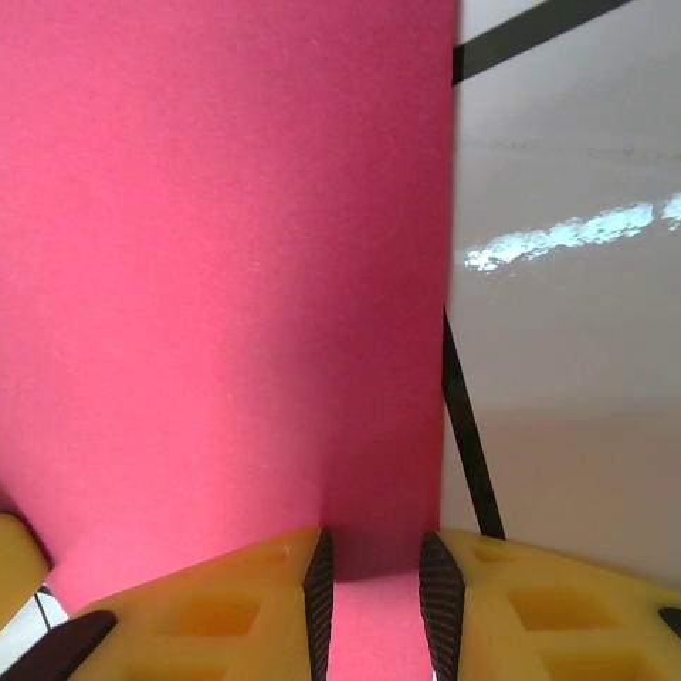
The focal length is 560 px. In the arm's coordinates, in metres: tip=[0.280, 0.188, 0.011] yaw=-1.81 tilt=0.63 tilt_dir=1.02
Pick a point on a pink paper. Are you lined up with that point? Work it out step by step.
Pink paper: pixel (185, 199)
Spot straight below the gripper: (385, 553)
Error right in the image ≈ -0.029 m
Error up in the image ≈ 0.058 m
Image right, in the arm's axes = (cos(yaw), sin(yaw)) = (cos(-1.81), sin(-1.81)) = (-0.237, -0.972)
Image up, in the arm's axes = (-sin(yaw), cos(yaw)) = (0.972, -0.237)
Move = error right * image right + error up * image up = -0.029 * (-0.237, -0.972) + 0.058 * (0.972, -0.237) = (0.063, 0.014) m
Target = tip + move = (0.280, 0.188) + (0.063, 0.014) = (0.343, 0.202) m
Length of the move = sqrt(0.063^2 + 0.014^2) = 0.065 m
Lined up (within 0.02 m)? 0.065 >= 0.02, so no
